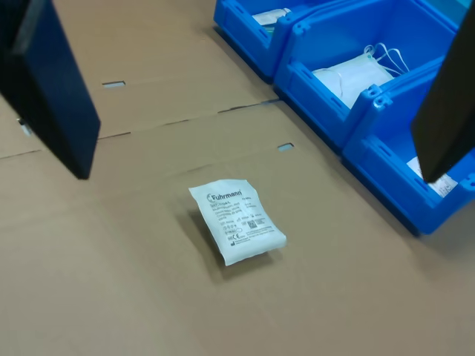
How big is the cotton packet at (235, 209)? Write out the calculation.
Real size ≈ 8.6 cm
Edges: (221, 179), (257, 255)
Size in pixels = √((257 - 221)² + (255 - 179)²) = 84 px
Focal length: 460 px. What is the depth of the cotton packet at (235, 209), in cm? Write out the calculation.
Depth = focal length · real size / size in pixels = 460 · 8.6 / 84 = 47.1 cm
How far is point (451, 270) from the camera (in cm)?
54.8
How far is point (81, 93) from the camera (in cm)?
10.8
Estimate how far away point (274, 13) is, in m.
0.778
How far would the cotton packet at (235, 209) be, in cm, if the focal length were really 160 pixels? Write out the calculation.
Depth = focal length · real size / size in pixels = 160 · 8.6 / 84 = 16.4 cm
